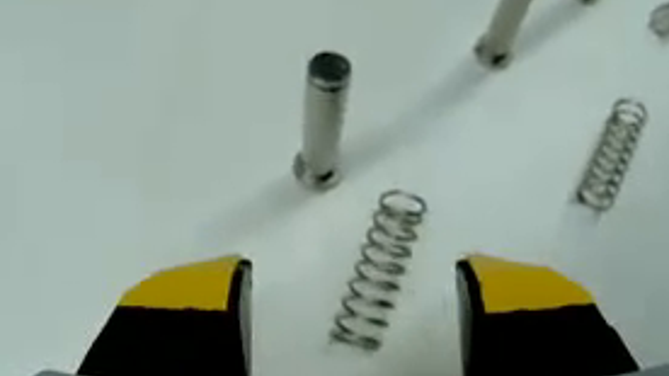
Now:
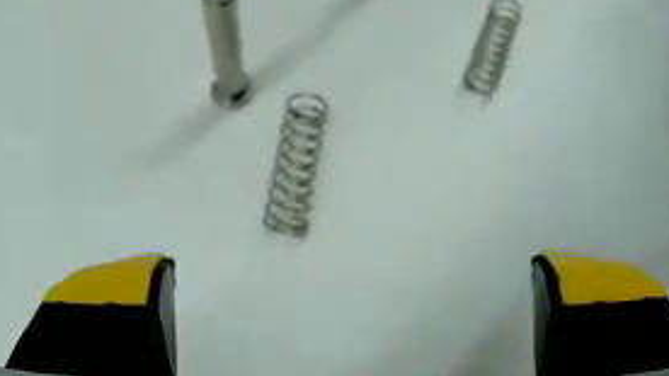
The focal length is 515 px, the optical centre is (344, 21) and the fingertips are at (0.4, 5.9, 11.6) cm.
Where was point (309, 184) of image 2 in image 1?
[390, 293]
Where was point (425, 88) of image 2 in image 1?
[532, 194]
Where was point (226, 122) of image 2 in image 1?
[308, 204]
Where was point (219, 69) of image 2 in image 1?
[309, 146]
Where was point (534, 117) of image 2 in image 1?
[640, 233]
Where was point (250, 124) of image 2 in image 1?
[334, 212]
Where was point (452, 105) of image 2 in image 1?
[560, 217]
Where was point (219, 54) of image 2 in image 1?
[314, 136]
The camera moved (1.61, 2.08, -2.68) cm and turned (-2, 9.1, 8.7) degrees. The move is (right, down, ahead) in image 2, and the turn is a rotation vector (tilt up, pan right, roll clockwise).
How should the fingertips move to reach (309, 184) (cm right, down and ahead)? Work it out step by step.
Match in image 1: (390, 293)
Lens distortion: too large to triangulate
Depth by eye ≈ 18.0 cm
Right of the camera ≈ -1.2 cm
Down from the camera ≈ 5.9 cm
From the fingertips = (right, down, depth) - fingertips = (-1.2, 5.9, 18.0) - (0.4, 5.9, 11.6) = (-1.6, 0.0, 6.4) cm
Would the fingertips close on that exact spot? no
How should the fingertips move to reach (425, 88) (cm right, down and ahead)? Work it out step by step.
Match in image 1: (532, 194)
Lens distortion: too large to triangulate
Depth by eye ≈ 21.5 cm
Right of the camera = (x - centre x) × depth / focal length = (425 - 344) × 21.5 / 515 = 3.4 cm
Down from the camera = (y - centre y) × depth / focal length = (88 - 21) × 21.5 / 515 = 2.8 cm
From the fingertips = (right, down, depth) - fingertips = (3.4, 2.8, 21.5) - (0.4, 5.9, 11.6) = (3.0, -3.1, 9.9) cm
Would the fingertips close on that exact spot? no
